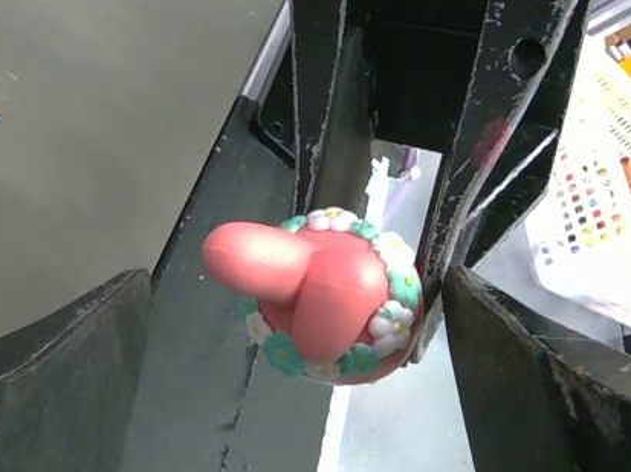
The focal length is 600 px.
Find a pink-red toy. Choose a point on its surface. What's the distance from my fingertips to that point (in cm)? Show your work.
Where the fingertips would meet: pixel (294, 282), depth ≈ 14.9 cm
Pink-red toy: pixel (332, 287), depth ≈ 11.9 cm
Forward = object depth − fingertip depth = 11.9 − 14.9 = -3.0 cm
Right of the fingertips ≈ 0.7 cm
Down from the fingertips ≈ -0.3 cm
Straight-line distance = √(forward² + right² + down²) = √((-3.0)² + 0.7² + (-0.3)²) = 3.1 cm
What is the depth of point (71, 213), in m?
0.254
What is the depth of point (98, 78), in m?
0.291
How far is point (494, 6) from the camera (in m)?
0.139
